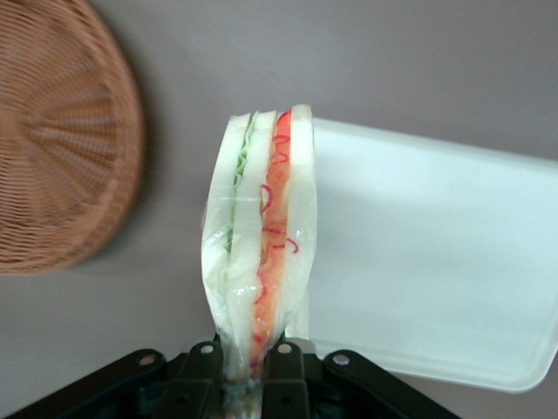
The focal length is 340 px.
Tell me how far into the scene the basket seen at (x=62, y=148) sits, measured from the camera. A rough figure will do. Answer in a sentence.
The basket seen at (x=62, y=148) is at a depth of 0.34 meters.
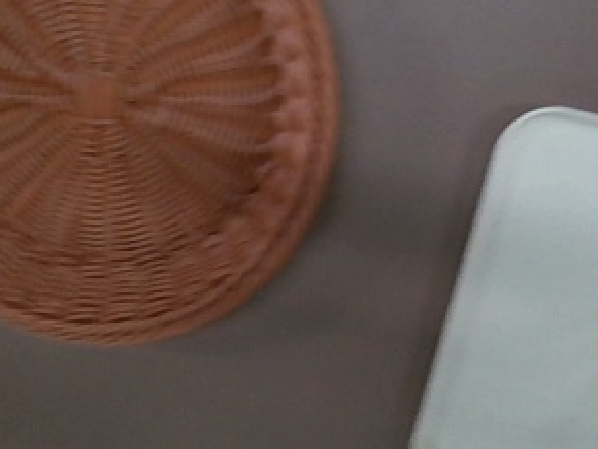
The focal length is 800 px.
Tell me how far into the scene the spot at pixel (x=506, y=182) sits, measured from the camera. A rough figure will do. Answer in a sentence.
The spot at pixel (x=506, y=182) is at a depth of 0.49 meters.
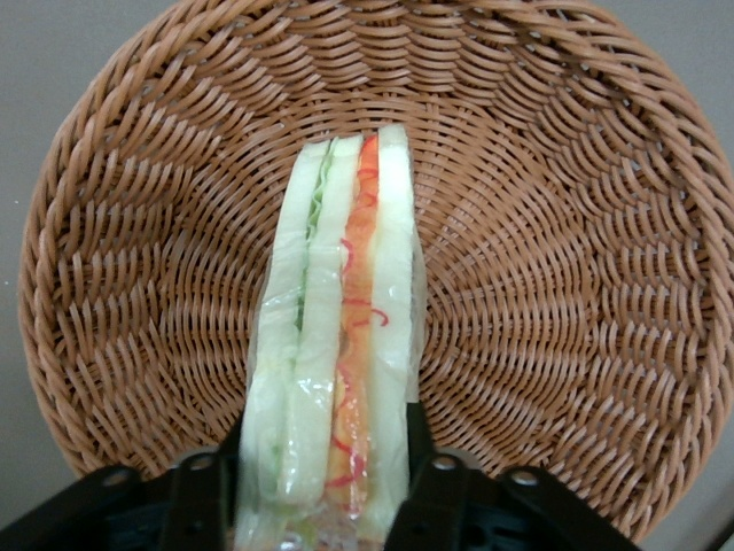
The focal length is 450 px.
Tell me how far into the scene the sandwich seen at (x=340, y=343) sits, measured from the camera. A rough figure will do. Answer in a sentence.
The sandwich seen at (x=340, y=343) is at a depth of 0.13 meters.
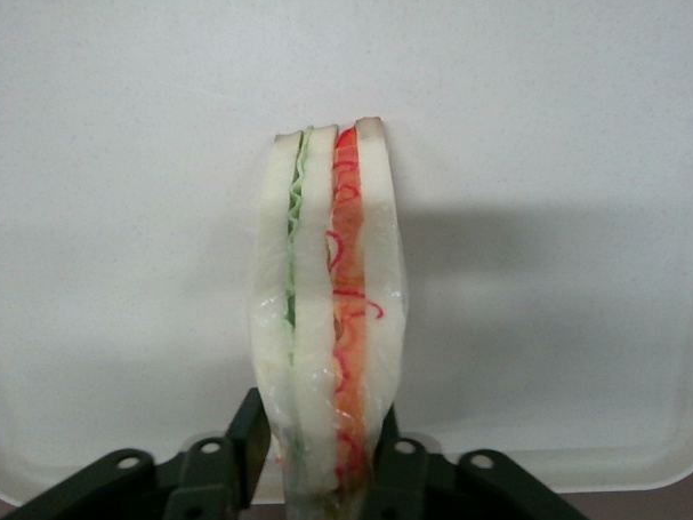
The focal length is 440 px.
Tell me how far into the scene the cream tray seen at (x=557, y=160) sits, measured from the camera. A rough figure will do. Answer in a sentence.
The cream tray seen at (x=557, y=160) is at a depth of 0.19 meters.
